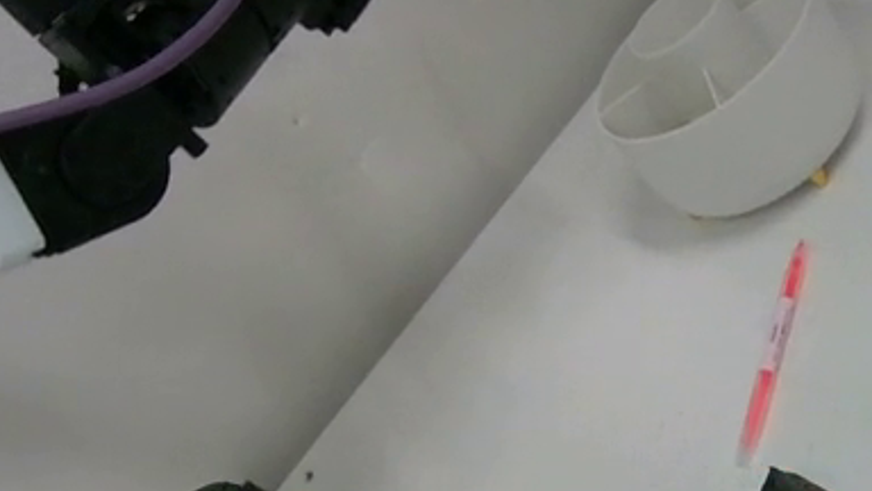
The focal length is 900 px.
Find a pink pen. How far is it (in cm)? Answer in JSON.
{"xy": [766, 380], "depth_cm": 48.6}
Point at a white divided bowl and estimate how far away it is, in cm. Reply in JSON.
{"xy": [730, 89], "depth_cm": 51.8}
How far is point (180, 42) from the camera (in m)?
0.389
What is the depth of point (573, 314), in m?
0.633
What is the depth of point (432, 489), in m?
0.632
